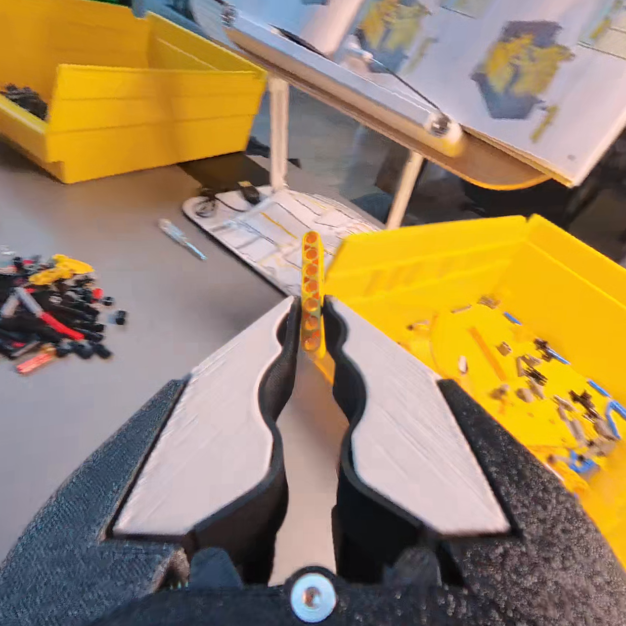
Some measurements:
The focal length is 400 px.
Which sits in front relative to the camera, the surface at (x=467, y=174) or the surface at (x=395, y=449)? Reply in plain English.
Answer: The surface at (x=395, y=449), I think.
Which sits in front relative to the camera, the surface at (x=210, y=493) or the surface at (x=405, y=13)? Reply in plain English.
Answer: The surface at (x=210, y=493), I think.
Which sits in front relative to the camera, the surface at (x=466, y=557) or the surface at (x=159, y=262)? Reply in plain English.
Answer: The surface at (x=466, y=557), I think.
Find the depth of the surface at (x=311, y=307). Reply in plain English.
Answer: 14.8 centimeters, roughly.
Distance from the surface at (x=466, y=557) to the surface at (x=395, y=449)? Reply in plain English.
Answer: I'd say 2.2 centimeters.
